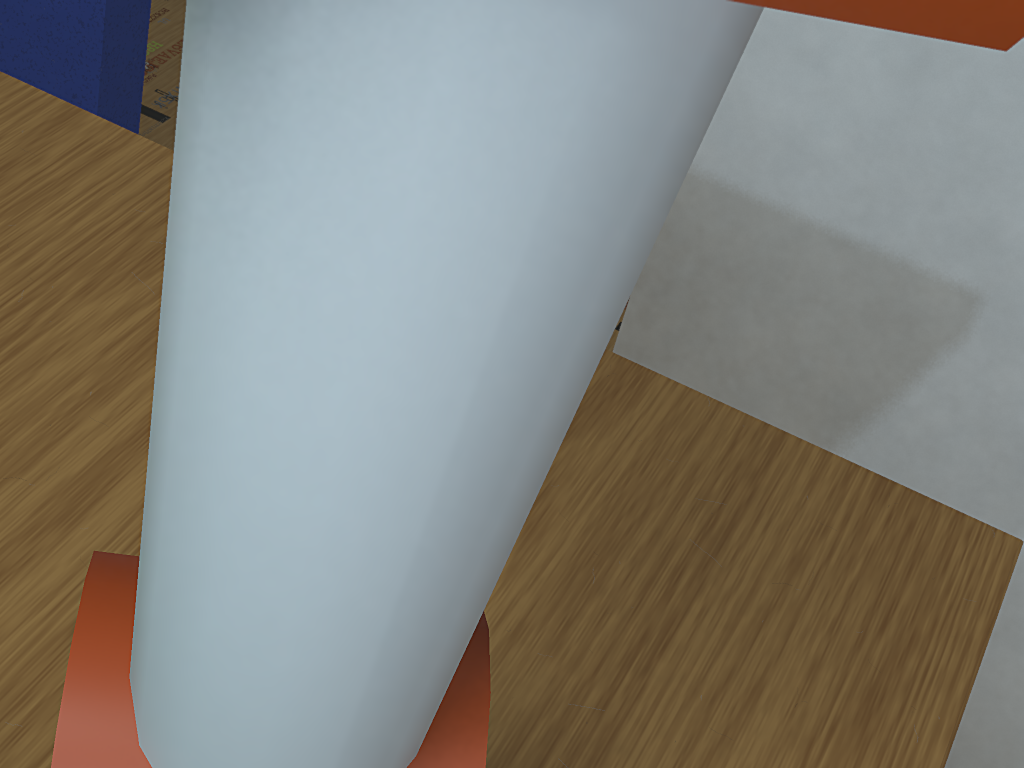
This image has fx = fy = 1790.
In this photo, of the spot at (420,265) and the spot at (735,248), the more distant one is the spot at (735,248).
Relative to the camera, the spot at (111,722) sits at a depth of 40.6 cm.
Depth-wise, the spot at (820,50) exceeds the spot at (481,585) by 99.4 cm.
The z-distance from the camera to the spot at (488,55) is 18.9 cm.
From where the picture was taken, the spot at (270,134) is about 21.3 cm away.
